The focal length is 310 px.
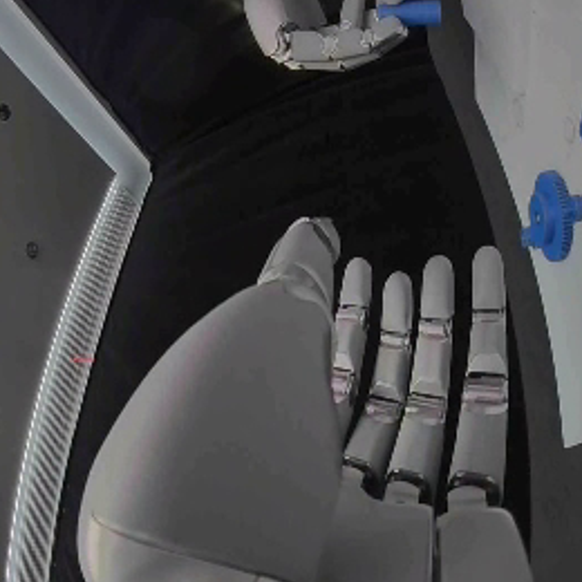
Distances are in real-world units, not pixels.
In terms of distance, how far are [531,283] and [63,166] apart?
1.777m

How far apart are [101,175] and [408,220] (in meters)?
1.571

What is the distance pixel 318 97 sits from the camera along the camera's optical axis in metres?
1.251

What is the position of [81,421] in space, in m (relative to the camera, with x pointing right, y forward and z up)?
(-0.971, 1.161, -0.491)

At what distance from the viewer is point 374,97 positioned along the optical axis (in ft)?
3.538

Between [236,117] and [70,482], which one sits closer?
[70,482]

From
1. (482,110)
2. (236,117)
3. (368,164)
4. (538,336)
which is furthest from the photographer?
(236,117)

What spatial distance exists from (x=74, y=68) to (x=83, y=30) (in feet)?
0.705

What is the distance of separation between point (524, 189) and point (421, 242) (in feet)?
1.674

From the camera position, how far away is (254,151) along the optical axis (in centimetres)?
131.8

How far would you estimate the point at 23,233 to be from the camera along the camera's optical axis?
1053mm

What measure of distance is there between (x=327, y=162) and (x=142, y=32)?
3.373 feet

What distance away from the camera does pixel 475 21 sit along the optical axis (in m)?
0.258

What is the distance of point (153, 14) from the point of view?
42.05 inches

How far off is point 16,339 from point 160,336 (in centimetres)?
71.7

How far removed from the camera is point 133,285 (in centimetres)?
139.2

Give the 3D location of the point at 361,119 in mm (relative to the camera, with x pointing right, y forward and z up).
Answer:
(268, 1062, 512)

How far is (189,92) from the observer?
1427 millimetres

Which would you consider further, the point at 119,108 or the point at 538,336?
the point at 119,108

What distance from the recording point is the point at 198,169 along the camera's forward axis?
4.958 feet

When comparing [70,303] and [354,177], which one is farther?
[70,303]

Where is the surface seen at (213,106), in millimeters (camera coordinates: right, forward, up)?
(-404, 1487, 796)

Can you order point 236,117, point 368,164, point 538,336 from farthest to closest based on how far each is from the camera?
point 236,117
point 368,164
point 538,336
